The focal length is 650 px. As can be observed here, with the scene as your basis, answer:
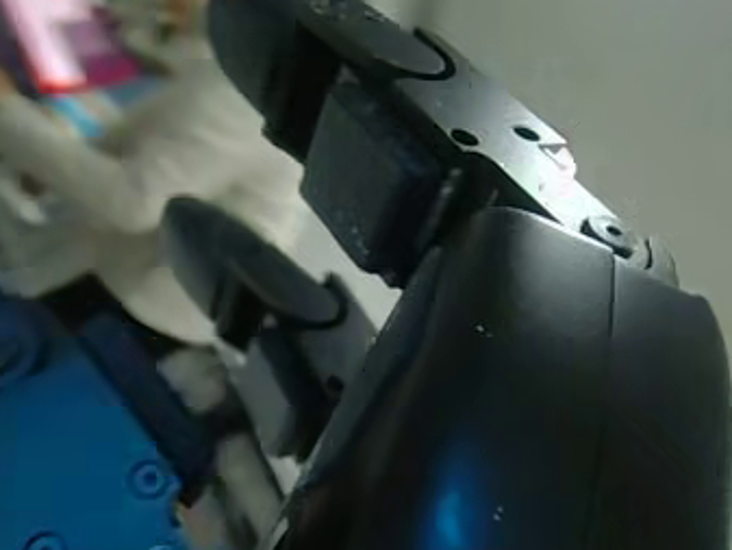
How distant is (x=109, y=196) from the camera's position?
45.47 inches

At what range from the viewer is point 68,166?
1141mm

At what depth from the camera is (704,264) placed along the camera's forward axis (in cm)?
320.4

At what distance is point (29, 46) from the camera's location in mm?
1515
